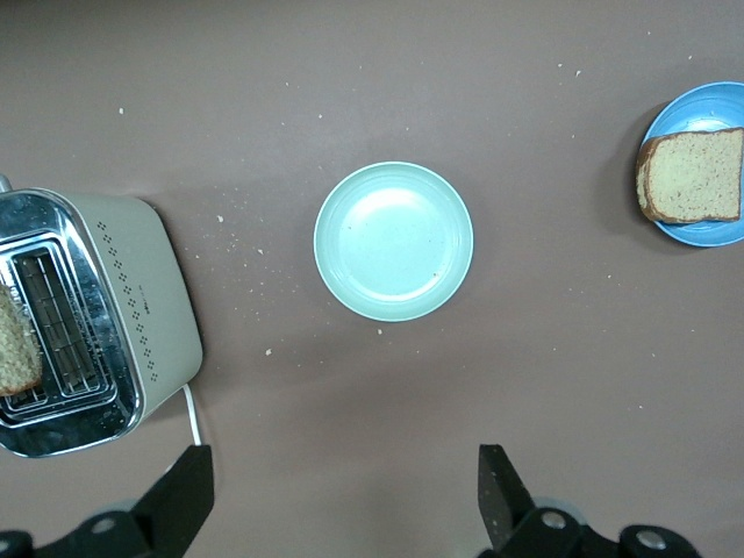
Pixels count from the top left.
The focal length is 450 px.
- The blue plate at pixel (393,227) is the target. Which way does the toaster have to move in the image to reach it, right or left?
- Right
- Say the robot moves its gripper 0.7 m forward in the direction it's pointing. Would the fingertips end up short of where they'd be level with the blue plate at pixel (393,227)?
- Nope
